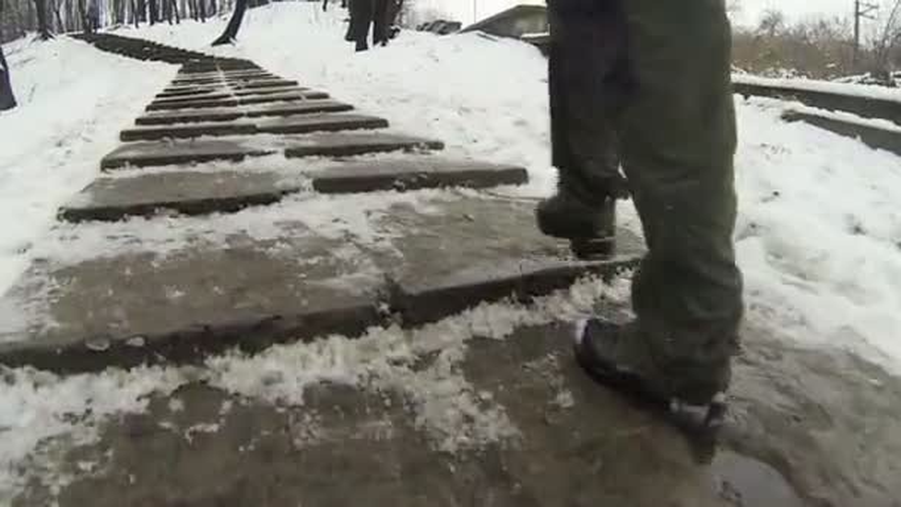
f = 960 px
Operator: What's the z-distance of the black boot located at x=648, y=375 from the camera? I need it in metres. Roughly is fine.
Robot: 1.5
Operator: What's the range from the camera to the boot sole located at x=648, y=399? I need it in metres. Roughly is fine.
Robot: 1.6
